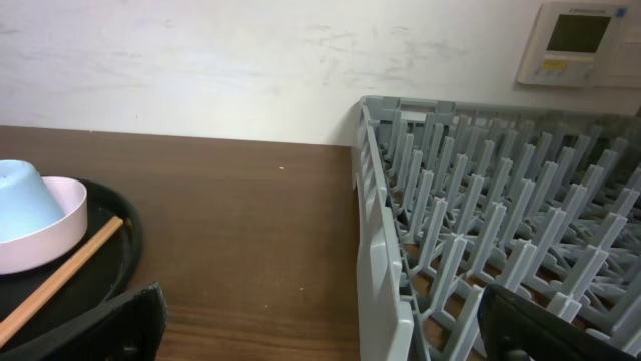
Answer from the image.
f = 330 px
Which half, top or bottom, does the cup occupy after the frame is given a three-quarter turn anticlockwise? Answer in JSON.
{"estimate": "top"}

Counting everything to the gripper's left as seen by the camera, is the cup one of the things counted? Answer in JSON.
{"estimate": "yes"}

